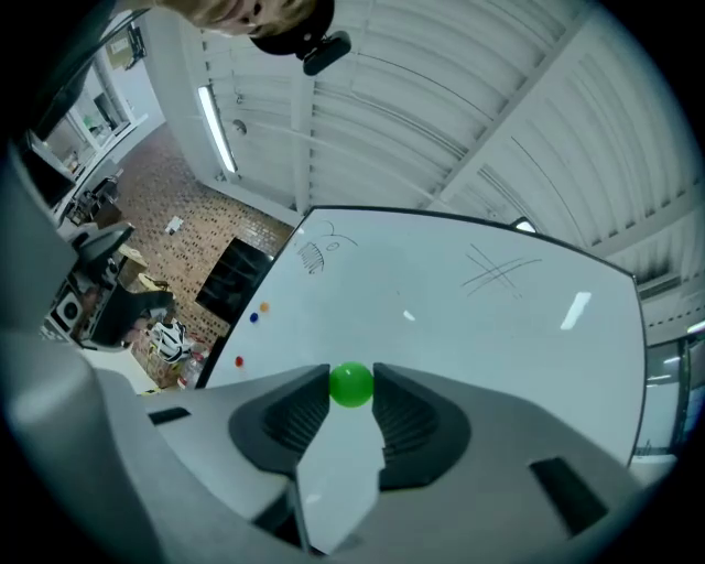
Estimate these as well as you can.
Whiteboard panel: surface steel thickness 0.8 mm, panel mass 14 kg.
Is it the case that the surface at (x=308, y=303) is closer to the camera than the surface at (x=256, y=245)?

yes

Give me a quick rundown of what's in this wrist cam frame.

A gripper with dark ribbed fingers is pinching a small round green object in front of a large whiteboard with some black marker scribbles and a few coloured dots near its left edge. To the left there's a brick-patterned floor with assorted equipment, and overhead is a white ceiling with beams and strip lights. Part of a person's head in a dark cap shows at the top.

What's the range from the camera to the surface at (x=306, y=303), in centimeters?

39.9 centimeters

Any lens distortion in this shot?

Yes, strong fisheye with dark corners

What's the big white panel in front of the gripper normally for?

Writing and drawing with dry-erase markers

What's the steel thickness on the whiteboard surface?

The whiteboard's surface steel is 0.8 mm thick.

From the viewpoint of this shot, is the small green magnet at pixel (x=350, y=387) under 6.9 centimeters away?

no

